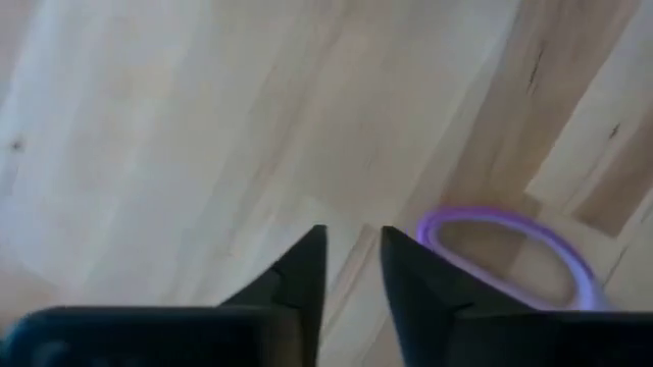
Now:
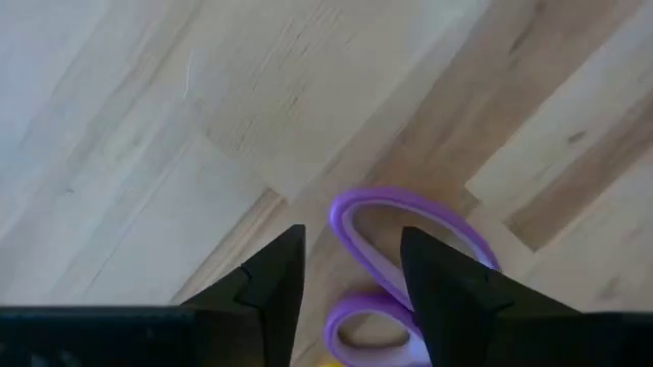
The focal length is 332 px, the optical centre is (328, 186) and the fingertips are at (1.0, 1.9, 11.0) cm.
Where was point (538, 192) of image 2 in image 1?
[594, 185]
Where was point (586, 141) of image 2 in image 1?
[622, 135]
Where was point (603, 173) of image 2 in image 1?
[648, 159]
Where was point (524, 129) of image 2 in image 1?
[563, 137]
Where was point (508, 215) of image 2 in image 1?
[574, 210]
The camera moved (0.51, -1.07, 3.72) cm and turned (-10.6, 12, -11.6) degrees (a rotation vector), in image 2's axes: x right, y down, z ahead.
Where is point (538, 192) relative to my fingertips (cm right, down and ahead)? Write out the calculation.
Match in image 1: (594, 185)
Lens distortion: small
Corrected for the turn = (594, 185) rotated by (10.6, -12, 11.6) degrees = (497, 168)
Parallax in x = 497 - 538 = -41 px
Pixels from centre = 497 - 328 = 169 px
Depth = (focal length * move right - pixels from centre * move ahead) / parallax = (332 * 0.51 - 169 * 3.72) / (-41) = (169.32 - 628.68) / (-41) = -459.36 / (-41) = 11.2 cm
Right of the camera = (x - centre x) * depth / focal length = (538 - 328) * 11.2 / 332 = 7.1 cm
Down from the camera = (y - centre y) * depth / focal length = (192 - 186) * 11.2 / 332 = 0.2 cm
Offset = (right, down, depth) - fingertips = (7.1, 0.2, 11.2) - (1.0, 1.9, 11.0) = (6.1, -1.7, 0.2) cm
Would closing now pinch that exact spot? no
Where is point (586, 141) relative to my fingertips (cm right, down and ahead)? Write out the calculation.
Match in image 1: (622, 135)
Lens distortion: small
Corrected for the turn = (622, 135) rotated by (10.6, -12, 11.6) degrees = (531, 130)
Parallax in x = 531 - 586 = -55 px
Pixels from centre = 531 - 328 = 203 px
Depth = (focal length * move right - pixels from centre * move ahead) / parallax = (332 * 0.51 - 203 * 3.72) / (-55) = (169.32 - 755.16) / (-55) = -585.84 / (-55) = 10.7 cm
Right of the camera = (x - centre x) * depth / focal length = (586 - 328) * 10.7 / 332 = 8.3 cm
Down from the camera = (y - centre y) * depth / focal length = (141 - 186) * 10.7 / 332 = -1.5 cm
Offset = (right, down, depth) - fingertips = (8.3, -1.5, 10.7) - (1.0, 1.9, 11.0) = (7.3, -3.4, -0.3) cm
Would closing now pinch that exact spot? no
